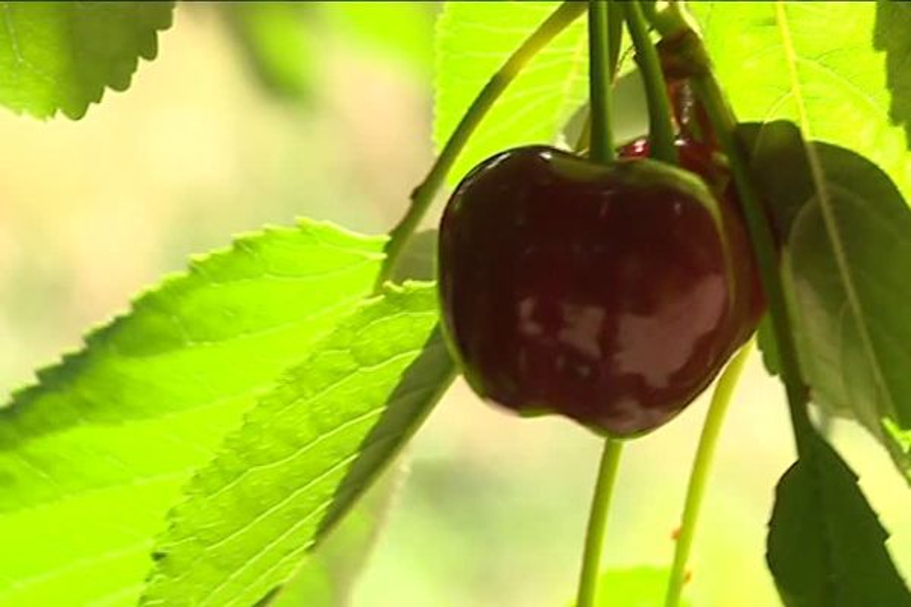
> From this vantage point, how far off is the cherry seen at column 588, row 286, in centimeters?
22.3 cm
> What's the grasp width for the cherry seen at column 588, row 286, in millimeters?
26 mm
